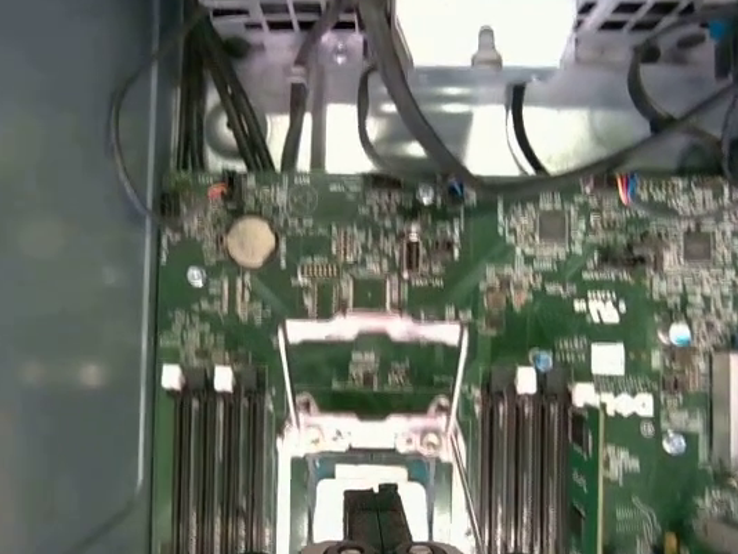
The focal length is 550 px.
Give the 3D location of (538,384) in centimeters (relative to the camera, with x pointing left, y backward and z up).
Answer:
(-6.4, -21.1, -4.1)

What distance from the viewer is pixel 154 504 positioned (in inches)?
8.59

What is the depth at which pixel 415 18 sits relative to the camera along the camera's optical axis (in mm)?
148

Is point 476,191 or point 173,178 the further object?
point 173,178

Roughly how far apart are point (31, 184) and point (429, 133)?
0.115m

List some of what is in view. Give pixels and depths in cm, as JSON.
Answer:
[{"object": "cpu cover", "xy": [373, 323], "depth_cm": 22.0}]

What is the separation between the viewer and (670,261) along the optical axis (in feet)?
0.742

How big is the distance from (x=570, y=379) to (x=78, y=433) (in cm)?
18.2

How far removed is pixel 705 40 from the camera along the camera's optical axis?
0.793 ft

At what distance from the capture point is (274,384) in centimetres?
22.3

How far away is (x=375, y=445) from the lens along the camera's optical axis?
0.708ft

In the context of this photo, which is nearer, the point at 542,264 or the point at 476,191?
the point at 476,191

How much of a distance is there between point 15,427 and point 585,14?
245 millimetres

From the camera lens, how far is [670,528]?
0.722 ft

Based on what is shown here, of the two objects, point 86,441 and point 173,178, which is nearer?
point 86,441

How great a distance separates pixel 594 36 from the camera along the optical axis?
0.787 ft

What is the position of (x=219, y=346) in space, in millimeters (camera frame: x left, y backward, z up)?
(62, -224, -29)

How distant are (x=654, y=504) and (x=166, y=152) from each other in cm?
24.9
